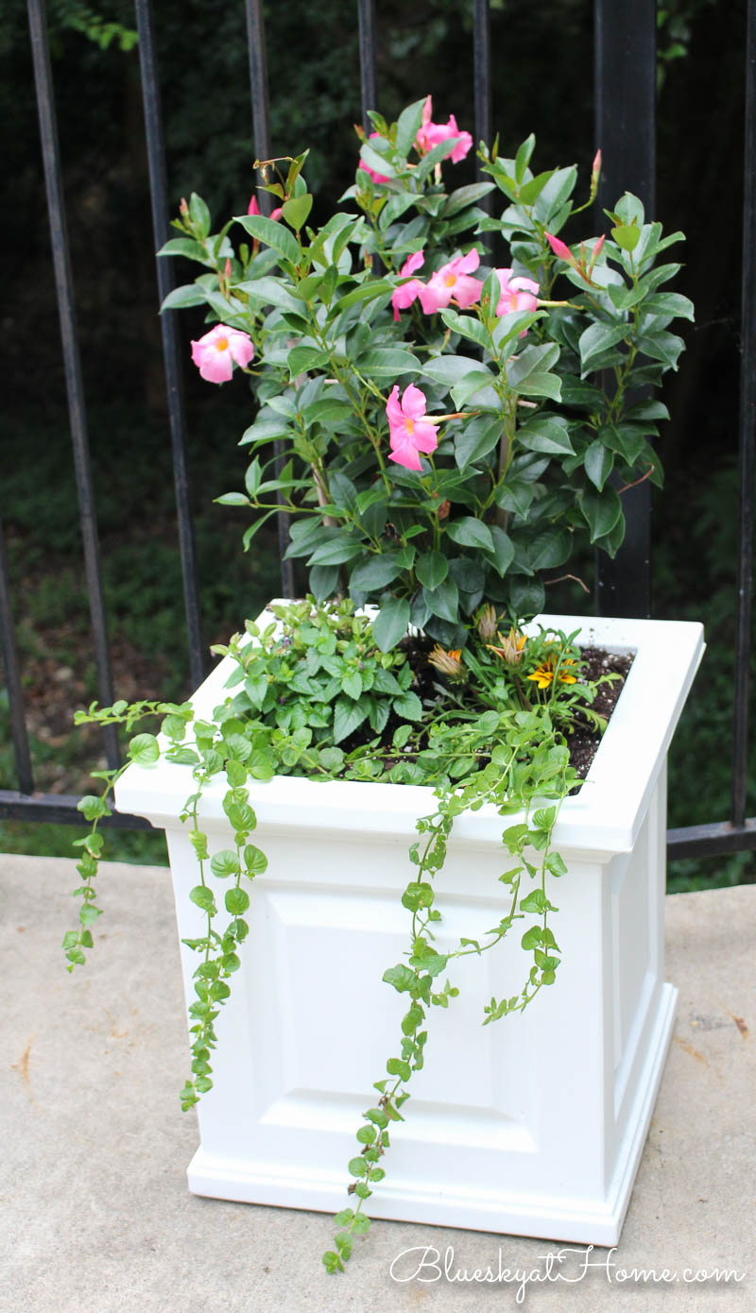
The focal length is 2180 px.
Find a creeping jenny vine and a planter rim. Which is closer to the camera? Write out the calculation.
Creeping jenny vine: at (388, 740), depth ≈ 231.5 cm
Planter rim: at (403, 804), depth ≈ 208.1 cm
Compare the depths: 208.1 < 231.5
Closer to the camera: planter rim
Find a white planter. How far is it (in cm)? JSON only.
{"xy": [474, 1083], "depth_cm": 218.8}
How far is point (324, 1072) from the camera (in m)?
2.239
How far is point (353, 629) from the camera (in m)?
2.297
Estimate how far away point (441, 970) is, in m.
2.101
